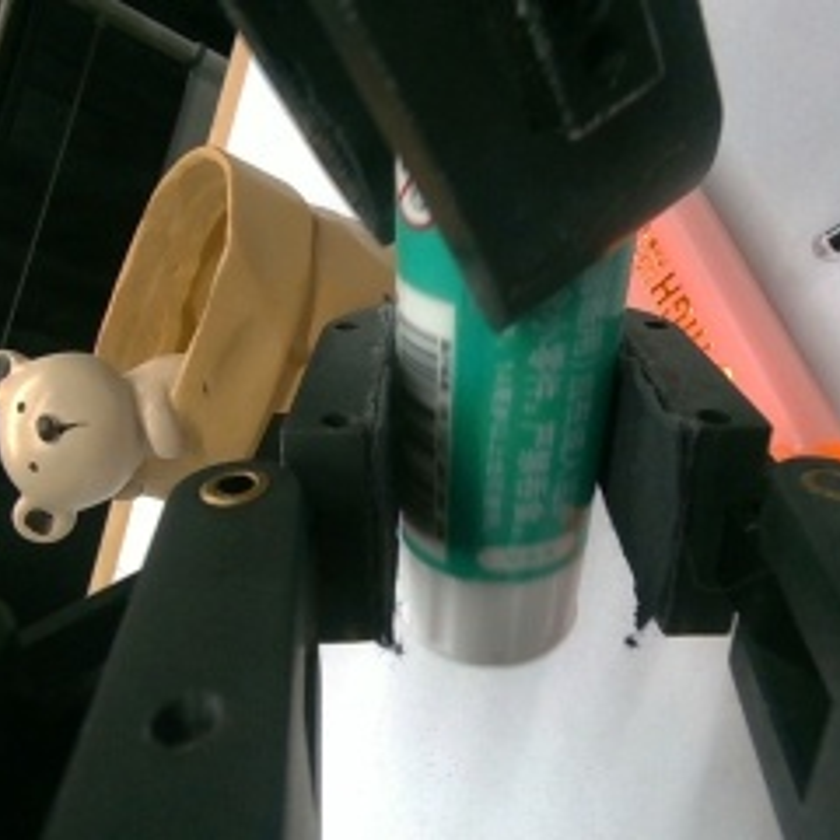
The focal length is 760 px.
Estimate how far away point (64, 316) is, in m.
1.534
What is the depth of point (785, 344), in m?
0.127
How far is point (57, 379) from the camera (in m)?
0.131
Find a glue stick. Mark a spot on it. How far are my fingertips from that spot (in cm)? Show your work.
Where the fingertips would meet: pixel (489, 387), depth ≈ 10.8 cm
Glue stick: pixel (502, 390), depth ≈ 8.0 cm
Forward = object depth − fingertip depth = 8.0 − 10.8 = -2.8 cm
Right of the fingertips ≈ 0.0 cm
Down from the fingertips ≈ 0.1 cm
Distance = √(forward² + right² + down²) = √((-2.8)² + 0.0² + 0.1²) = 2.8 cm
